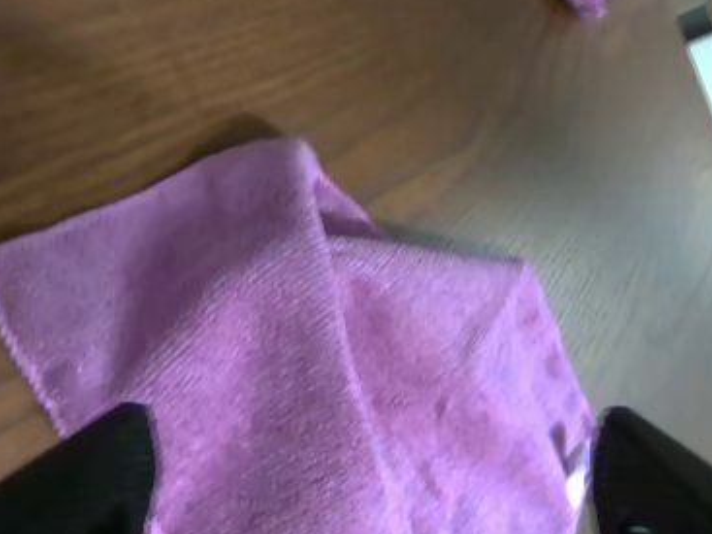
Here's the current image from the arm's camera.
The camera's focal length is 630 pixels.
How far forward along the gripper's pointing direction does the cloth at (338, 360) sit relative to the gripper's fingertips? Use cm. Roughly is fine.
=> 8
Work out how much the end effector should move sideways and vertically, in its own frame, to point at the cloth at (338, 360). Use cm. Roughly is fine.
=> 1 left, 5 down
